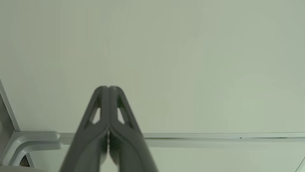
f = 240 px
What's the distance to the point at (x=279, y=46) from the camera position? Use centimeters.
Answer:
Roughly 71.5 cm from the viewpoint.
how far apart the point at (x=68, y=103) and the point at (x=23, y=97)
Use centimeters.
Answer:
Approximately 16.0 cm.
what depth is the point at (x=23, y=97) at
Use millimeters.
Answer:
About 739 mm.
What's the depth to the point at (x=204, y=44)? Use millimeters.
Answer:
Close to 706 mm.
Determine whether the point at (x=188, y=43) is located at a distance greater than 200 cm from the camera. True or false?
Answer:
false
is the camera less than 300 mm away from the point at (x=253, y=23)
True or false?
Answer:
false
